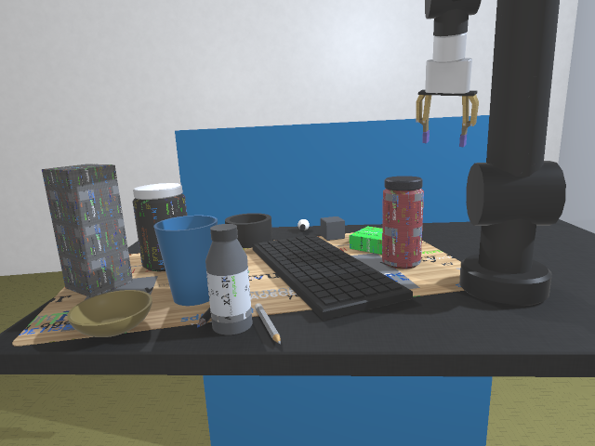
> What depth does the camera see the bottle at (x=228, y=282) at?
43 centimetres
> depth of the cube at (x=332, y=228)
78 centimetres
> Estimate how far from the lens the keyboard at (x=329, y=277) is.
56 centimetres
> How far away does the jar at (x=403, y=222) sit from the point where this was shot?
60 centimetres
> Tell me how far into the scene the point at (x=406, y=138) sits, measured from the camera.
109 centimetres
> Find the distance between the point at (x=462, y=321) and the camera.
46 centimetres
> The point at (x=378, y=298) — depth?
50 centimetres
